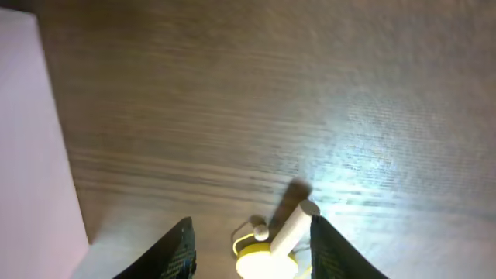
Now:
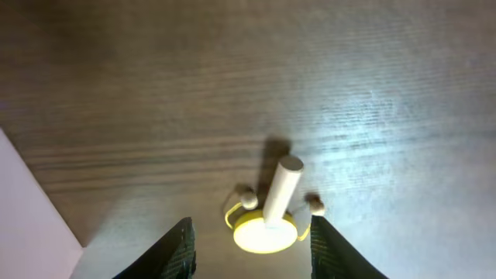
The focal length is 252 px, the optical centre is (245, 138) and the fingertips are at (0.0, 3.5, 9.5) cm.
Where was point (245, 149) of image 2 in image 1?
[269, 186]
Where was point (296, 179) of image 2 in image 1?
[310, 223]
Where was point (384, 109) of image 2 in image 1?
[400, 176]
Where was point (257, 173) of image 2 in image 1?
[274, 209]
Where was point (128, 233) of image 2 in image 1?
[136, 240]
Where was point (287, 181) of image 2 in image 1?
[301, 222]
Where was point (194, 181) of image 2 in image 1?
[215, 205]
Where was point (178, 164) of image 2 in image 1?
[206, 187]
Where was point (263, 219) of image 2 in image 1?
[269, 253]
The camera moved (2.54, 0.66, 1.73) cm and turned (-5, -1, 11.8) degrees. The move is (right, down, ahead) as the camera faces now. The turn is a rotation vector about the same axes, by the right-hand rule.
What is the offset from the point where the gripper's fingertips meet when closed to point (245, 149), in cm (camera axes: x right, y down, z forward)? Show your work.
Same point in image 1: (269, 186)
Lens distortion: small
Corrected for the turn = (269, 186) rotated by (5, 1, -11.8) degrees = (280, 157)
Disparity in x = 280 - 245 = 35 px
Pixels from centre = 280 - 245 = 35 px
Depth = (focal length * move right - pixels from centre * move ahead) / disparity = (252 * 2.54 - 35 * 1.73) / 35 = (640.08 - 60.55) / 35 = 579.53 / 35 = 16.6 cm
Right of the camera = (x - centre x) * depth / focal length = (245 - 245) * 16.6 / 252 = 0.0 cm
Down from the camera = (y - centre y) * depth / focal length = (149 - 138) * 16.6 / 252 = 0.7 cm
Offset = (right, down, depth) - fingertips = (0.0, 0.7, 16.6) - (0.0, 3.5, 9.5) = (0.0, -2.8, 7.1) cm
Would closing now pinch that exact spot? no
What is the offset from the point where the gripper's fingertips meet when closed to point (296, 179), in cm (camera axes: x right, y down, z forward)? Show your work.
Same point in image 1: (310, 223)
Lens distortion: small
Corrected for the turn = (310, 223) rotated by (5, 1, -11.8) degrees = (327, 185)
Disparity in x = 327 - 296 = 31 px
Pixels from centre = 327 - 245 = 82 px
Depth = (focal length * move right - pixels from centre * move ahead) / disparity = (252 * 2.54 - 82 * 1.73) / 31 = (640.08 - 141.86) / 31 = 498.22 / 31 = 16.1 cm
Right of the camera = (x - centre x) * depth / focal length = (296 - 245) * 16.1 / 252 = 3.3 cm
Down from the camera = (y - centre y) * depth / focal length = (179 - 138) * 16.1 / 252 = 2.6 cm
Offset = (right, down, depth) - fingertips = (3.3, 2.6, 16.1) - (0.0, 3.5, 9.5) = (3.3, -0.9, 6.6) cm
Would closing now pinch that exact spot? no
